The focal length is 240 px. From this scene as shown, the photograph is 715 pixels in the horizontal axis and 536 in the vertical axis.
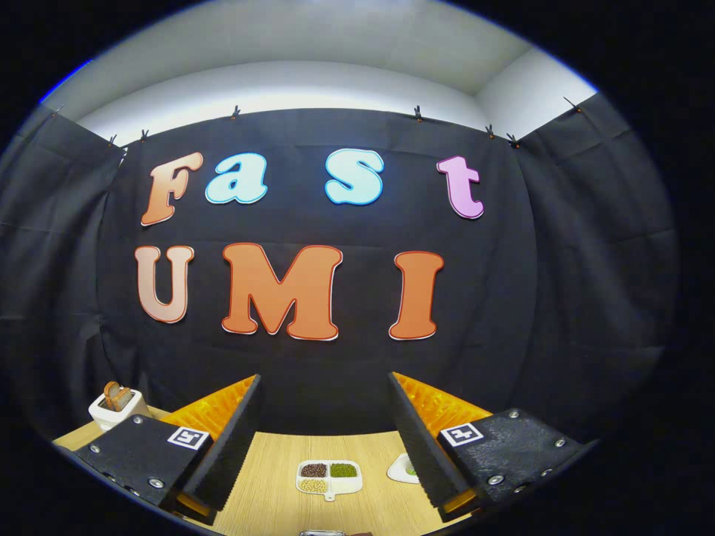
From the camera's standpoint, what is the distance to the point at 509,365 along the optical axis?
0.73 meters

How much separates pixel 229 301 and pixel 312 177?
510 millimetres

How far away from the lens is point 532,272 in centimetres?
76.7

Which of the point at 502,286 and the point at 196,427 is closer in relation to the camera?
the point at 196,427

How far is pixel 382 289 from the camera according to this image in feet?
2.29

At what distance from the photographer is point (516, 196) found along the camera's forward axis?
2.575ft

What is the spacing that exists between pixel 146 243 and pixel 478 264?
1.17 metres

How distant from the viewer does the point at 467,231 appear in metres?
0.75

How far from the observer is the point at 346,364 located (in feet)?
2.21

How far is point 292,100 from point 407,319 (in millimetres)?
1060

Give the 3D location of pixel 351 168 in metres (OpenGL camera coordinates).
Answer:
(-0.012, 0.364, -0.721)

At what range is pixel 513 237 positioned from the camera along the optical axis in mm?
768

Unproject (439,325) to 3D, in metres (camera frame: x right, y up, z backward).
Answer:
(0.258, -0.201, -0.712)

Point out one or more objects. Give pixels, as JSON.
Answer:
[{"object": "divided dish", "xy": [330, 478]}]

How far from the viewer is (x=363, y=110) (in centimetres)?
75.7

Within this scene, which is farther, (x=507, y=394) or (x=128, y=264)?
(x=507, y=394)

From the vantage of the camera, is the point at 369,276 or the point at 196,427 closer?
the point at 196,427

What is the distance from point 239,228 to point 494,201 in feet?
2.90
